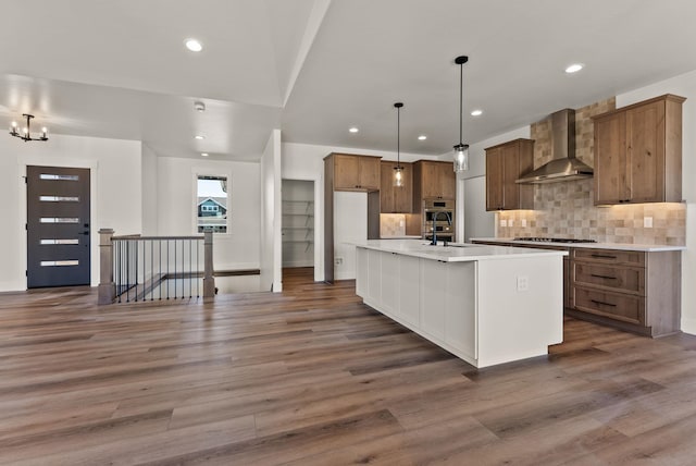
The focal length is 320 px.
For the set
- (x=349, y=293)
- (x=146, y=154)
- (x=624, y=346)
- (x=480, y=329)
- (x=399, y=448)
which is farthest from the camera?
(x=146, y=154)

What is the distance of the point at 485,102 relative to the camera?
4.25m

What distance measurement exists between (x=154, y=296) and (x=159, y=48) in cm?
463

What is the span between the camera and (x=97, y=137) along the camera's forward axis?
18.9 ft

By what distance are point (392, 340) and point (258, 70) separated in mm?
3404

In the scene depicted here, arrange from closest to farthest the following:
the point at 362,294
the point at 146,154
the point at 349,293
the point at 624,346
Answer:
the point at 624,346, the point at 362,294, the point at 349,293, the point at 146,154

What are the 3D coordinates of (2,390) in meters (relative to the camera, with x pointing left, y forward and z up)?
(2.32, 2.17, -1.05)

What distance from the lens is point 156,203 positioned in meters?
7.21

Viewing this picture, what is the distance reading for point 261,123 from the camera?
5.05m

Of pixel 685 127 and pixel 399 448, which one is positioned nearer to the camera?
pixel 399 448

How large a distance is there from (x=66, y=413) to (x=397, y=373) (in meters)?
2.09

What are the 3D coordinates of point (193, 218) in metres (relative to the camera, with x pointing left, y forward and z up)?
(3.67, 7.66, 0.35)

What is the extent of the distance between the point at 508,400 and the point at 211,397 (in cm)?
189

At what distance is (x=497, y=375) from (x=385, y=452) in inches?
48.3

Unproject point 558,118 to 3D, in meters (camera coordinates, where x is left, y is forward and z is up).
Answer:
(-2.95, 4.54, 1.61)

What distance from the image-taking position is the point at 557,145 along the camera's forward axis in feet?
15.0

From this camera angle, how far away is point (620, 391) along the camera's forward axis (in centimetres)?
215

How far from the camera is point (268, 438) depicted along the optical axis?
1681mm

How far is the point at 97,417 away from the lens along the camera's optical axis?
1.86m

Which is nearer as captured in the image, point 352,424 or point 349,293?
point 352,424

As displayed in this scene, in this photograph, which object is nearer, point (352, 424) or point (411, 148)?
point (352, 424)

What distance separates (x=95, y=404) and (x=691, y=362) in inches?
173

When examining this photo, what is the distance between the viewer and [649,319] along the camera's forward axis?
320 cm
